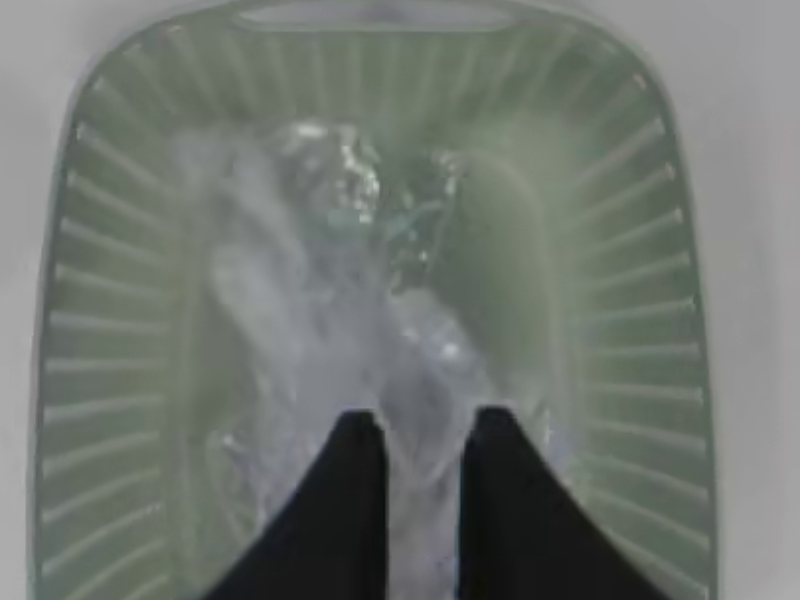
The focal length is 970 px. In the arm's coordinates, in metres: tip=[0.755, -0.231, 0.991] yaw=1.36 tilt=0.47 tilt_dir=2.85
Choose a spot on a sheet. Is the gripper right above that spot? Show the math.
Sheet: pixel (326, 243)
Spot straight below the gripper: (380, 341)
Offset right in the picture ≈ -0.018 m
Offset up in the picture ≈ 0.031 m
Picture right, in the arm's axes = (cos(yaw), sin(yaw)) = (cos(1.36), sin(1.36)) = (0.209, 0.978)
Picture up, in the arm's axes = (-sin(yaw), cos(yaw)) = (-0.978, 0.209)
Move = offset right · picture right + offset up · picture up = -0.018 · (0.209, 0.978) + 0.031 · (-0.978, 0.209) = (-0.034, -0.011) m
New position = tip + move = (0.755, -0.231) + (-0.034, -0.011) = (0.721, -0.242) m
Distance to move = √((-0.034)² + (-0.011)²) = 0.036 m
Lined up (within 0.02 m)? 0.036 ≥ 0.02, so no
